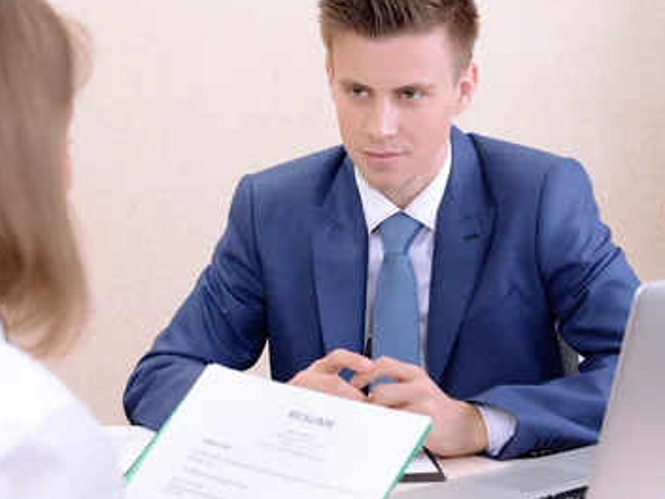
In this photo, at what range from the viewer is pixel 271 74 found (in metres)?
3.43

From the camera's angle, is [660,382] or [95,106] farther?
[95,106]

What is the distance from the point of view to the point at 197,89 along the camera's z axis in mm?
3434

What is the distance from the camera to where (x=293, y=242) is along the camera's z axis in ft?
7.28

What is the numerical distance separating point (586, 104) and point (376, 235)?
142cm

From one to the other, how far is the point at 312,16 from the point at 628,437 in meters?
2.19

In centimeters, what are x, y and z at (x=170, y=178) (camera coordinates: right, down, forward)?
(-41, -18, 347)

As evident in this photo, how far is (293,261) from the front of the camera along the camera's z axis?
87.1 inches

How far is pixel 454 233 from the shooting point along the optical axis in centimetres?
217

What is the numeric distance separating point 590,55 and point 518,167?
130 cm

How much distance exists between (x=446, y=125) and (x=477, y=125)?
1.25 meters

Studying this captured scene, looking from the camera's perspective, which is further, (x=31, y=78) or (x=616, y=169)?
(x=616, y=169)

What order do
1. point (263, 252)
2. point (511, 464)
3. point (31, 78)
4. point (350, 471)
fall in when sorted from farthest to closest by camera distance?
point (263, 252) > point (511, 464) > point (350, 471) > point (31, 78)

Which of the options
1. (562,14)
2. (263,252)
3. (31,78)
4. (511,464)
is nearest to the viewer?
(31,78)

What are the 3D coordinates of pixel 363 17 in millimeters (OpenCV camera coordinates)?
(50, -368, 2185)

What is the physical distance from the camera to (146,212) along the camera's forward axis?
349 cm

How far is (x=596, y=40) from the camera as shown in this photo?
11.2 ft

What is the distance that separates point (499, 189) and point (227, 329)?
0.49m

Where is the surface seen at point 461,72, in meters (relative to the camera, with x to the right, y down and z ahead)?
(0.22, -0.30, 2.31)

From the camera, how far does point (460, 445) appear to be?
1.79m

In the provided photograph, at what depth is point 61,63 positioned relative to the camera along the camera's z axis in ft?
3.35

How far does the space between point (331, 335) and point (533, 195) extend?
1.28ft
